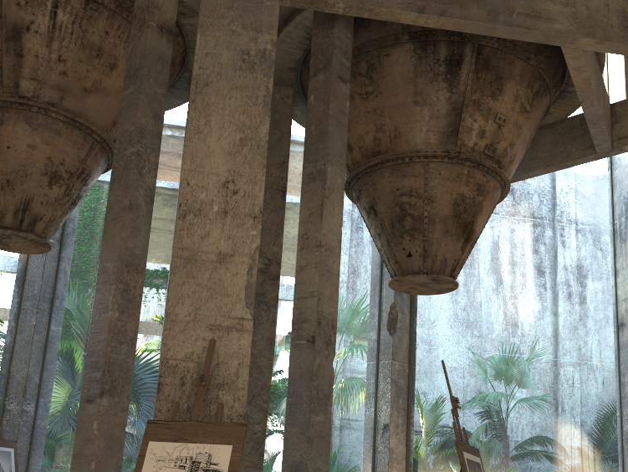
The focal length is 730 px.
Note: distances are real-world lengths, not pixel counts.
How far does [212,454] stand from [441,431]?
4639cm

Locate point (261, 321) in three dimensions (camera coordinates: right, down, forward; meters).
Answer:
(-0.64, 1.04, 8.80)

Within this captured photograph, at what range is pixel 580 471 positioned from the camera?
50.6 m

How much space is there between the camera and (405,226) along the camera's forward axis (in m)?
8.48

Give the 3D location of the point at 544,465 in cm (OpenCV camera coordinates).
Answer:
(1597, 1585, 4995)

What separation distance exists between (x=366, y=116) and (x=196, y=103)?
128 inches

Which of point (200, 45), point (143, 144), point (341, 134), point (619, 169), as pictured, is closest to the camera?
point (200, 45)

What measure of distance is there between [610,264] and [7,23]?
176 ft

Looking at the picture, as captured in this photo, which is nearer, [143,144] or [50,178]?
[143,144]

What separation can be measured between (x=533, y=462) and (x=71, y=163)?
47936mm

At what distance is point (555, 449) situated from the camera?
166ft

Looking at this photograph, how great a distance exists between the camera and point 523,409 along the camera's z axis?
164ft

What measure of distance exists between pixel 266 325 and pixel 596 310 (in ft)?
162

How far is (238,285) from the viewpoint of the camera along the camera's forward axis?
5.27 metres

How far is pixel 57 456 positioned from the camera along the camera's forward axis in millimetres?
37321

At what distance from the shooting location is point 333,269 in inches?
278

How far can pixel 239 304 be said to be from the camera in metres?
5.22

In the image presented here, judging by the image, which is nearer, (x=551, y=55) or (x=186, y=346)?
(x=186, y=346)

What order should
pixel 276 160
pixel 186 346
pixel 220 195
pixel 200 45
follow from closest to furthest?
1. pixel 186 346
2. pixel 220 195
3. pixel 200 45
4. pixel 276 160

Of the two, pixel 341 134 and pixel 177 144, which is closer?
pixel 341 134

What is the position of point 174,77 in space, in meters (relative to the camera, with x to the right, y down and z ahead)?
(-1.76, -1.98, 9.45)

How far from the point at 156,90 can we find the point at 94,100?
3.60ft

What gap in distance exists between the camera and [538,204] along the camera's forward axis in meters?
55.7
